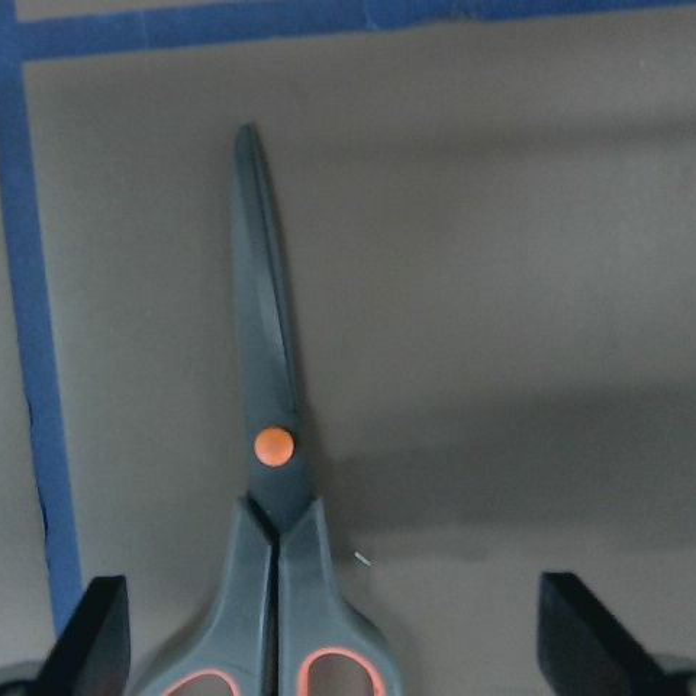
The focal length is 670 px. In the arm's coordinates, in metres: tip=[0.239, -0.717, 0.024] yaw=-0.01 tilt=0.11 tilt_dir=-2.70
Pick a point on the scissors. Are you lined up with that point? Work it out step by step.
Scissors: at (280, 615)
Spot straight below the gripper: (330, 557)
Offset right in the picture ≈ -0.014 m
Offset up in the picture ≈ -0.016 m
Picture right, in the arm's axes = (cos(yaw), sin(yaw)) = (cos(-0.01), sin(-0.01)) = (1.000, -0.010)
Picture up, in the arm's axes = (-sin(yaw), cos(yaw)) = (0.010, 1.000)
Move = offset right × picture right + offset up × picture up = -0.014 × (1.000, -0.010) + (-0.016) × (0.010, 1.000) = (-0.014, -0.016) m
Goal = tip + move = (0.239, -0.717) + (-0.014, -0.016) = (0.225, -0.733) m
Length of the move = √((-0.014)² + (-0.016)²) = 0.021 m
Lined up (within 0.02 m)? 0.021 ≥ 0.02, so no
